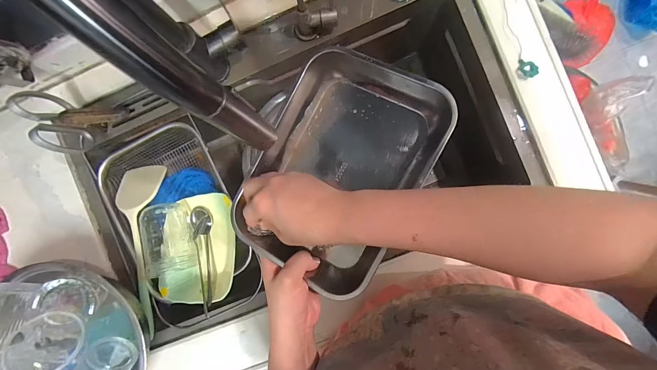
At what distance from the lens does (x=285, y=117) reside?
0.365 metres

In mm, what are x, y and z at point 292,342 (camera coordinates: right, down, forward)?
(-38, 167, 302)

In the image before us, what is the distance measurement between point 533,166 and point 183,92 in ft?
1.661

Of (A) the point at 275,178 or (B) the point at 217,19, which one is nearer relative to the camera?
(A) the point at 275,178

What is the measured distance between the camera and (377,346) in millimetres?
287

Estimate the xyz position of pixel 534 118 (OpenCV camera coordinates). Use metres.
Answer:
(0.324, -0.105, 0.449)

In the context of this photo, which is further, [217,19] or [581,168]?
[217,19]

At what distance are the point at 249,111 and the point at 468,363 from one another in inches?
9.96

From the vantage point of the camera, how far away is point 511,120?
46.1cm

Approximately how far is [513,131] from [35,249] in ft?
2.818

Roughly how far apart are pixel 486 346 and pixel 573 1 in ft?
5.382

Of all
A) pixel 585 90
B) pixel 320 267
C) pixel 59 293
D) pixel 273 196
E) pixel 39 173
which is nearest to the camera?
pixel 273 196

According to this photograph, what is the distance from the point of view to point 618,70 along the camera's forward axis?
1.227m

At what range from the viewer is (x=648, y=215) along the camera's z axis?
6.90 inches

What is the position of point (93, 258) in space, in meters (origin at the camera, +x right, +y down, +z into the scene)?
(-0.415, 0.130, 0.504)

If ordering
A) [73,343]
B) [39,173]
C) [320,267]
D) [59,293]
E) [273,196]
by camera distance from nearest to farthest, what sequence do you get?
1. [273,196]
2. [320,267]
3. [73,343]
4. [59,293]
5. [39,173]

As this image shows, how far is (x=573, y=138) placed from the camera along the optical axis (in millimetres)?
444

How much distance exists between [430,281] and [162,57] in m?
0.343

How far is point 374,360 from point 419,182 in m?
0.178

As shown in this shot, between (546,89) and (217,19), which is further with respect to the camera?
(217,19)

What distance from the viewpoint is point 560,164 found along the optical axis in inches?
17.52

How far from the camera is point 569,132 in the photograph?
44.3 centimetres

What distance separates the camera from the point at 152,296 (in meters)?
0.517
